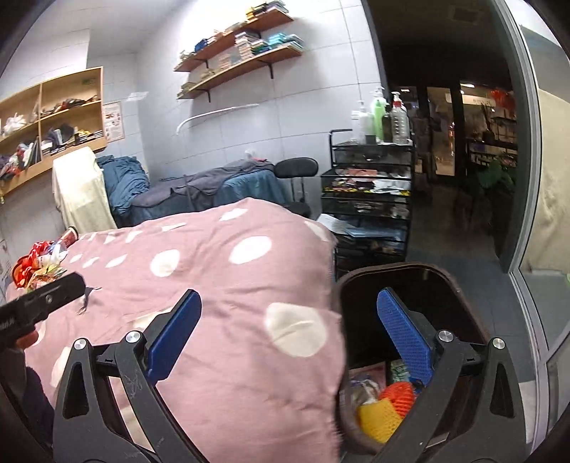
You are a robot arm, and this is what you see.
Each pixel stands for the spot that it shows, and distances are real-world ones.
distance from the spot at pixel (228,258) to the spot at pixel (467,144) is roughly 431 cm
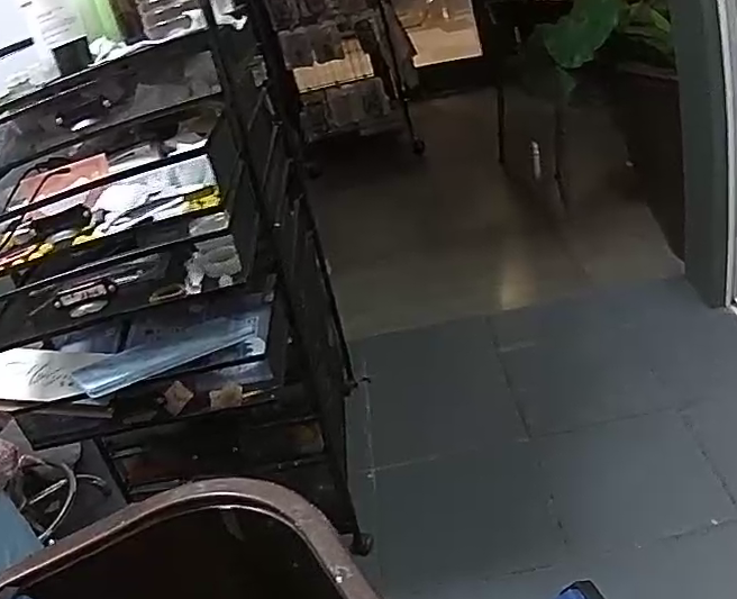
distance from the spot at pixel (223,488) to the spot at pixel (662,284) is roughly 156 cm
